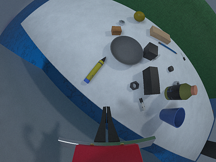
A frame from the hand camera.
How far back from the lens is the block at (151, 81) (centimeters)? Roughly is fine. Say it as you would aloud.
Twenty-three centimetres

Is the spot at (35, 55) nearer to the camera than the battery at (142, 104), or the other way round?
The battery at (142, 104)

How much distance separates the camera from the spot at (67, 62) (centimeters)? Roughly is fine. Say it as you would aloud.
Twenty-six centimetres

Find the distance between the bottle at (180, 91) and the camera. [centimeters] Roughly is fine. Say it as you would aloud.
Twenty centimetres

How far is the bowl at (126, 50) from me, looking through this camera (centimeters)? Roughly is fine. Say it as you would aloud.
Twenty-nine centimetres

Would you say the nut at (136, 84) or the spot at (120, 128) is farther from the camera?
The spot at (120, 128)

